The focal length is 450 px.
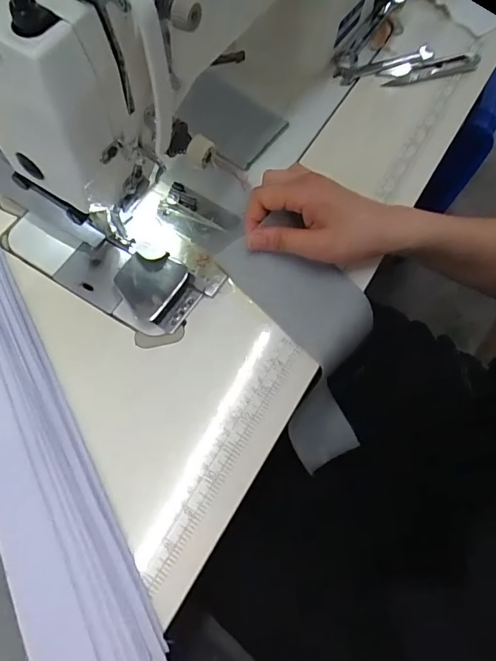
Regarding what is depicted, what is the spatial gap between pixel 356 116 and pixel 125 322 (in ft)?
1.08

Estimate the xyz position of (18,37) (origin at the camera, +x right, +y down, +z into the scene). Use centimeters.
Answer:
(-9.9, -12.7, 19.3)

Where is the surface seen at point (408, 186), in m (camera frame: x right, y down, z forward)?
(0.161, -0.144, 0.446)

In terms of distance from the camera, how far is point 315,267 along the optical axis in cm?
39.9

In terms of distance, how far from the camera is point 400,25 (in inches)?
20.83

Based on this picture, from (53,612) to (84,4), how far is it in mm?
345

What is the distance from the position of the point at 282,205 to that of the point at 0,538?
1.058ft

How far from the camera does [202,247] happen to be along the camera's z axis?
1.348 ft

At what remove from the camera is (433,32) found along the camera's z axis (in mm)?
521

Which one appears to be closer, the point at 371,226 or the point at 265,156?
the point at 371,226

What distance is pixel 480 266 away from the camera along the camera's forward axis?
16.12 inches

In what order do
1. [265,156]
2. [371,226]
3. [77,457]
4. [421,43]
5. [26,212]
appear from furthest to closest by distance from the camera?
1. [421,43]
2. [265,156]
3. [26,212]
4. [371,226]
5. [77,457]

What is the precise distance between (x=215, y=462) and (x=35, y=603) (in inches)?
5.71

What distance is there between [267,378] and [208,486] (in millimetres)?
96

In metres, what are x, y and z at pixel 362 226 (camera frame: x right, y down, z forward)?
(0.093, -0.084, 0.361)

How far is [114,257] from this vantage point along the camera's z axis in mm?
401

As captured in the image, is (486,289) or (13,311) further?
(486,289)

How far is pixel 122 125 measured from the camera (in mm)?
261

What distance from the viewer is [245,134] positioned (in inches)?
17.48

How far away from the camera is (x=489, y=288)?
0.43 metres

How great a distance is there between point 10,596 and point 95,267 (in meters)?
0.25

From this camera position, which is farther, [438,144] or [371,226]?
[438,144]

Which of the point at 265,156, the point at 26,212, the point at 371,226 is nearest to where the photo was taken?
the point at 371,226
